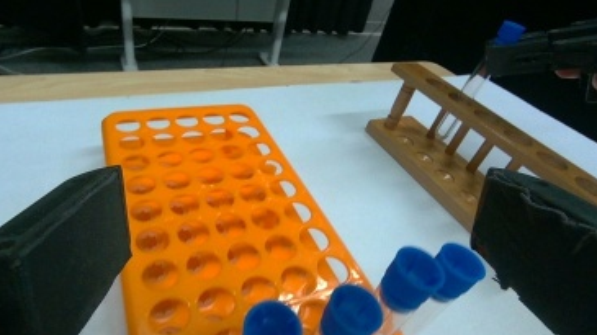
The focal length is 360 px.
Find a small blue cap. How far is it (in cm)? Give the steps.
Location: (272, 326)
Opposite edges: (242, 331), (301, 331)
Apparent size = 301 - 242 = 59 px
Actual size ≈ 1.6 cm
Depth = focal length * actual size / apparent size = 360 * 1.6 / 59 = 9.8 cm
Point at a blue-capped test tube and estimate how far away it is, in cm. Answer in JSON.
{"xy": [414, 275], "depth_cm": 11.5}
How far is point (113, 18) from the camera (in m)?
2.02
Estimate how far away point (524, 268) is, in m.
0.07
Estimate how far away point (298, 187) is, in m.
0.25
